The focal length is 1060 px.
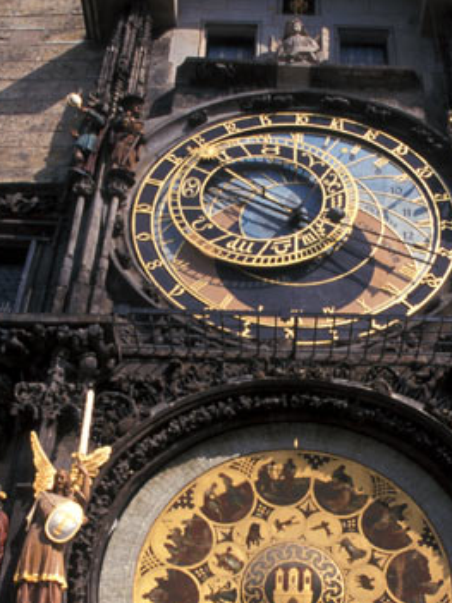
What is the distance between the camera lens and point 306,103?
11.2 metres

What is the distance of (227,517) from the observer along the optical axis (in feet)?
25.3

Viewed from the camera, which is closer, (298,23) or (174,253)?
(174,253)

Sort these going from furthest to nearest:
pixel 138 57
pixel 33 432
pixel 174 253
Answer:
pixel 138 57 → pixel 174 253 → pixel 33 432

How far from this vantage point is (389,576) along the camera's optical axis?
736 centimetres

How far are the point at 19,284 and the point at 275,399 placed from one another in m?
3.11

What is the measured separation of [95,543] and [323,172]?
4646 mm

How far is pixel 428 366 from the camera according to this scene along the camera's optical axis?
27.4ft

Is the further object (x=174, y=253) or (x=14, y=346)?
(x=174, y=253)

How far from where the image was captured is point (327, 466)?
314 inches

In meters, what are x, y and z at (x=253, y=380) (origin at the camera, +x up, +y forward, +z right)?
(-0.61, 8.12, 0.21)

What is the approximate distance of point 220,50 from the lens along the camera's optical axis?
1261cm

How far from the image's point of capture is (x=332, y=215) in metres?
9.98

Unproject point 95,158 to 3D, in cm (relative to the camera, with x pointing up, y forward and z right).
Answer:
(134, 1011, -122)

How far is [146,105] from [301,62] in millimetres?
1733

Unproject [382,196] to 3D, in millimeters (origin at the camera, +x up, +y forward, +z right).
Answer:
(1007, 10200, 1503)

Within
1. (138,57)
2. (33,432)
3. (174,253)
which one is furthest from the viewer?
(138,57)

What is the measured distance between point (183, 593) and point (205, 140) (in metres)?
5.02

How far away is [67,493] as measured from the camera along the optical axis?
721cm

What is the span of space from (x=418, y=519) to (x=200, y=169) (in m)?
4.38

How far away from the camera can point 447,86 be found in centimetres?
1132

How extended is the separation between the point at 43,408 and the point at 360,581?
2.59m

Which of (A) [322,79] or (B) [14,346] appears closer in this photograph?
(B) [14,346]
